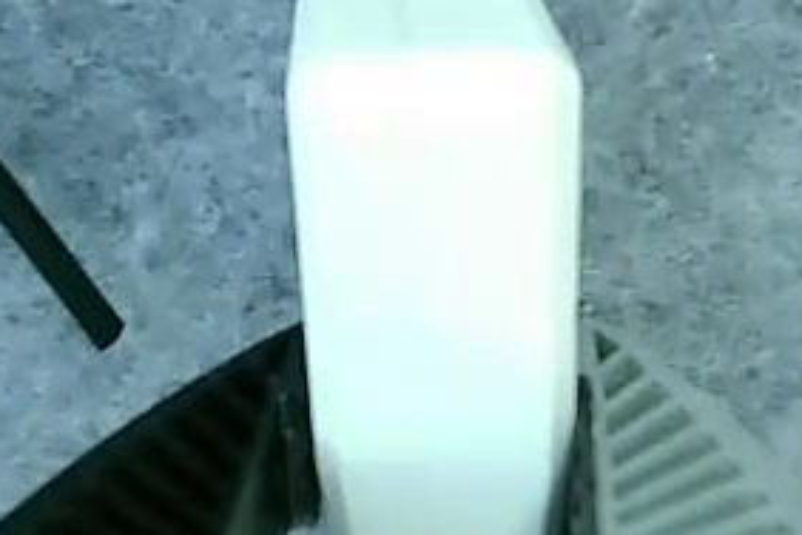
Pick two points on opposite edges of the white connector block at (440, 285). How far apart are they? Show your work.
Real size ≈ 2.2 cm
Edges: (302, 285), (575, 285)
Size in the image = 575 - 302 = 273 px
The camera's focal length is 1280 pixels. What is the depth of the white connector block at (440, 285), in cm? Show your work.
Distance from the camera = focal length * real size / size in the image = 1280 * 2.2 / 273 = 10.3 cm
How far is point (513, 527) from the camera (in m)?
0.11
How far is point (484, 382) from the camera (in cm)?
10.6
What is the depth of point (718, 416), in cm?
11.3
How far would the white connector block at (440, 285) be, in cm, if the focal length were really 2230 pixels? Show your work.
Distance from the camera = focal length * real size / size in the image = 2230 * 2.2 / 273 = 18.0 cm
